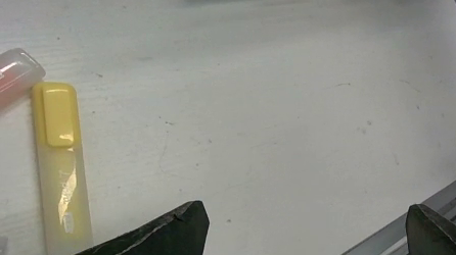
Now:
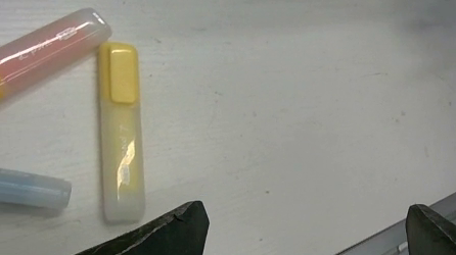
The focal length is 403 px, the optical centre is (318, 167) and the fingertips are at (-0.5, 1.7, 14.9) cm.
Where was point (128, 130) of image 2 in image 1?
[68, 174]
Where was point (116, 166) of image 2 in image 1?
[58, 214]
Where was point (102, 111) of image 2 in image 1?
[39, 156]
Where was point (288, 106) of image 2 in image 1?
[246, 128]
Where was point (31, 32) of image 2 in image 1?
out of view
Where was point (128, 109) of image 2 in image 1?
[66, 152]
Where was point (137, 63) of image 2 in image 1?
[75, 102]
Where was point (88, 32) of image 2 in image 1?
[17, 74]
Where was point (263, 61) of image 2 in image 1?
[216, 84]
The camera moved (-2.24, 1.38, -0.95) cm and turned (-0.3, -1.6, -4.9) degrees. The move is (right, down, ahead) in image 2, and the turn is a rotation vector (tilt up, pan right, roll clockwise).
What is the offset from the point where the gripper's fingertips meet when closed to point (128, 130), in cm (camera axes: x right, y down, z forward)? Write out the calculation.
Match in image 1: (68, 174)
Lens distortion: small
Without the rotation = (68, 174) rotated by (0.3, 1.6, 4.9) degrees = (84, 151)
Shift in x = 84 - 128 = -44 px
Pixels from centre = 84 - 318 = -234 px
Depth = (focal length · move right - pixels from centre · move ahead) / shift = (403 · (-2.24) - (-234) · (-0.95)) / (-44) = (-902.72 - 222.3) / (-44) = -1125.02 / (-44) = 25.6 cm
Right of the camera = (x - centre x) · depth / focal length = (128 - 318) · 25.6 / 403 = -12.1 cm
Down from the camera = (y - centre y) · depth / focal length = (130 - 167) · 25.6 / 403 = -2.4 cm
Offset = (right, down, depth) - fingertips = (-12.1, -2.4, 25.6) - (-0.5, 1.7, 14.9) = (-11.6, -4.1, 10.7) cm
Would closing now pinch that exact spot? no
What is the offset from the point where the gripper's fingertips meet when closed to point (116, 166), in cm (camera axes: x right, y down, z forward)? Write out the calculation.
Match in image 1: (58, 214)
Lens distortion: small
Without the rotation = (58, 214) rotated by (0.3, 1.6, 4.9) degrees = (71, 190)
Shift in x = 71 - 116 = -45 px
Pixels from centre = 71 - 318 = -247 px
Depth = (focal length · move right - pixels from centre · move ahead) / shift = (403 · (-2.24) - (-247) · (-0.95)) / (-45) = (-902.72 - 234.65) / (-45) = -1137.37 / (-45) = 25.3 cm
Right of the camera = (x - centre x) · depth / focal length = (116 - 318) · 25.3 / 403 = -12.7 cm
Down from the camera = (y - centre y) · depth / focal length = (166 - 167) · 25.3 / 403 = -0.1 cm
Offset = (right, down, depth) - fingertips = (-12.7, -0.1, 25.3) - (-0.5, 1.7, 14.9) = (-12.2, -1.8, 10.4) cm
Would closing now pinch that exact spot? no
